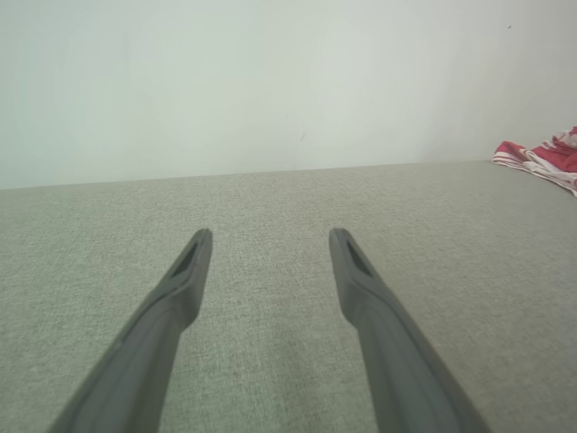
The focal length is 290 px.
Operator: Where in the image do you see a pale wall, and how far from the camera (in inches)?
Robot: 183,89, 18.0 inches
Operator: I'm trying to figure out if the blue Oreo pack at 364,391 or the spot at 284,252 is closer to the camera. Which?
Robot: no blue Oreo pack in view
